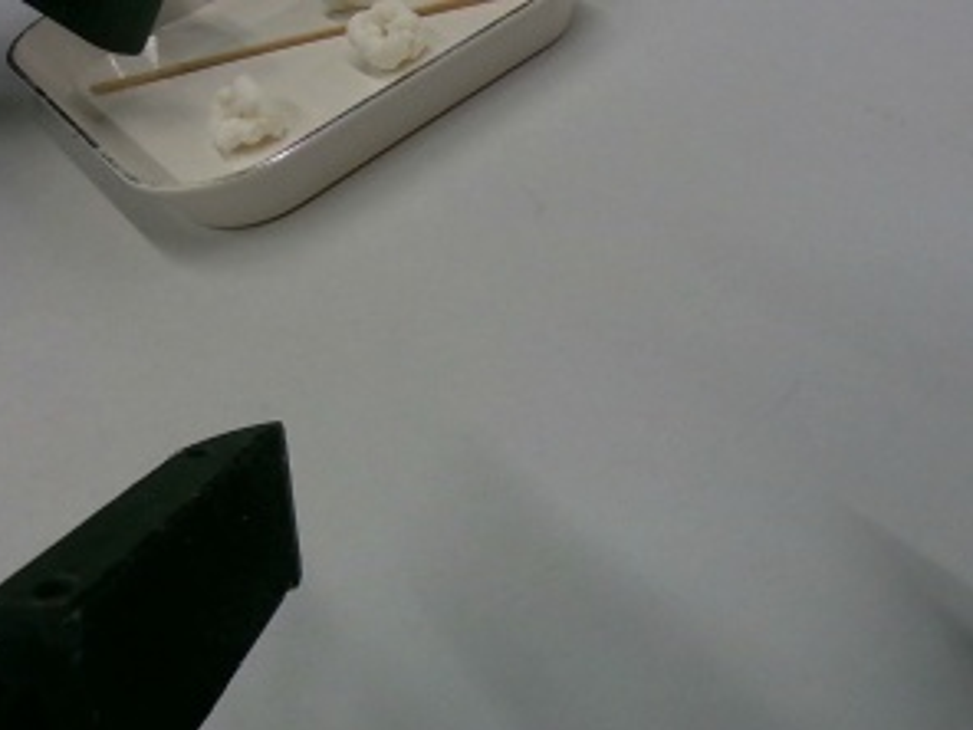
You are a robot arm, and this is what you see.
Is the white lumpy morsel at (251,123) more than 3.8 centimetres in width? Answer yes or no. no
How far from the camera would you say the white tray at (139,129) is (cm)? approx. 21.9 centimetres
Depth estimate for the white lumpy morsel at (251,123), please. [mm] approx. 196 millimetres
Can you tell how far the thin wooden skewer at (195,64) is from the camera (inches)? approx. 9.4 inches
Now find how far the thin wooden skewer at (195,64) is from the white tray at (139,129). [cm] approx. 3.7 centimetres
